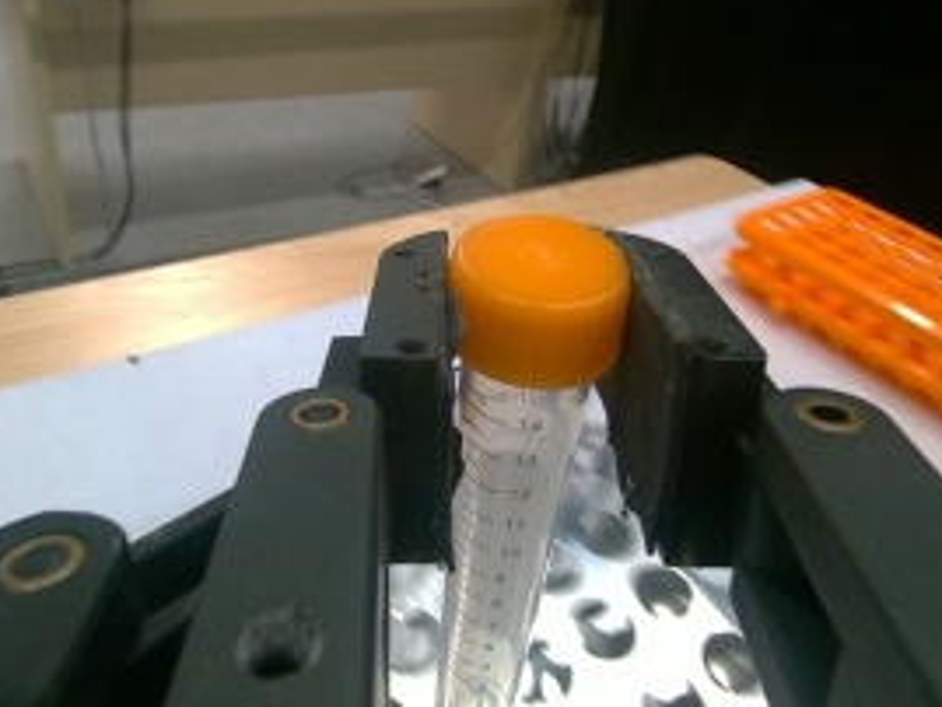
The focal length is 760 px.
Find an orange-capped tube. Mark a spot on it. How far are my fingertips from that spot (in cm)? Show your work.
Where the fingertips would meet: at (515, 300), depth ≈ 11.2 cm
Orange-capped tube: at (537, 271), depth ≈ 9.8 cm
Ahead = object depth - fingertip depth = 9.8 - 11.2 = -1.4 cm
Right of the fingertips ≈ 0.2 cm
Down from the fingertips ≈ -0.4 cm
Distance = √(ahead² + right² + down²) = √((-1.4)² + 0.2² + (-0.4)²) = 1.5 cm
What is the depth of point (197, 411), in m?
0.347
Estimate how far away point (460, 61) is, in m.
1.824
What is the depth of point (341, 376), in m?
0.087
